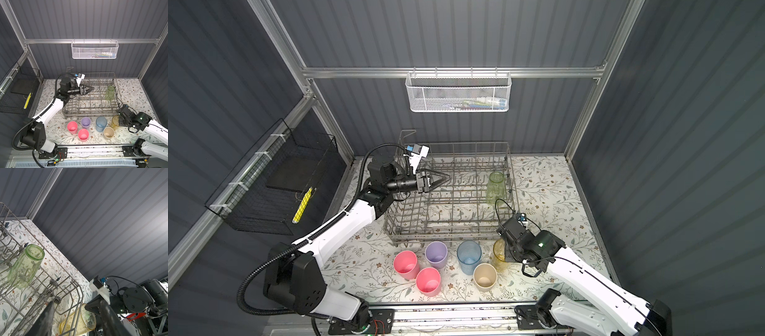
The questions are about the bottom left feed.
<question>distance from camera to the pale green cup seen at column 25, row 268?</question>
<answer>28.9 centimeters</answer>
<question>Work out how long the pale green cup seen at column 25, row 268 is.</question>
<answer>15.6 centimeters</answer>
